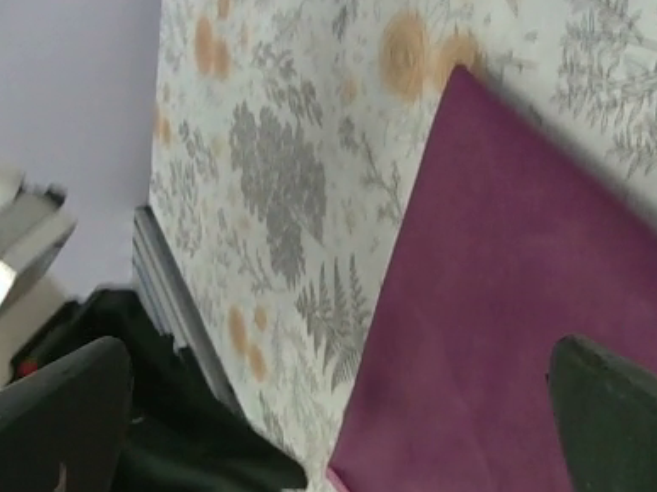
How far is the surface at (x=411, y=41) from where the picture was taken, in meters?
About 0.32 meters from the camera.

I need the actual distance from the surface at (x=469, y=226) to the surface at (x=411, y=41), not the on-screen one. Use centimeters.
They're about 9 centimeters apart.

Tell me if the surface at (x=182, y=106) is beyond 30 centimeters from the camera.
yes

